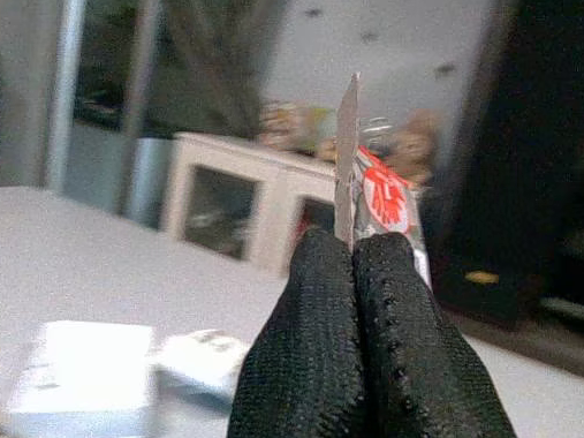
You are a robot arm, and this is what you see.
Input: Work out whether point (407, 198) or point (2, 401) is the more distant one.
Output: Point (2, 401).
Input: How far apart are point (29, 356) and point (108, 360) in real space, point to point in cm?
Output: 8.3 centimetres.
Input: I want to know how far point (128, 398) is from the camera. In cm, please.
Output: 41.0 centimetres.
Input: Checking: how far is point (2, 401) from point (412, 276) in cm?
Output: 46.2 centimetres.
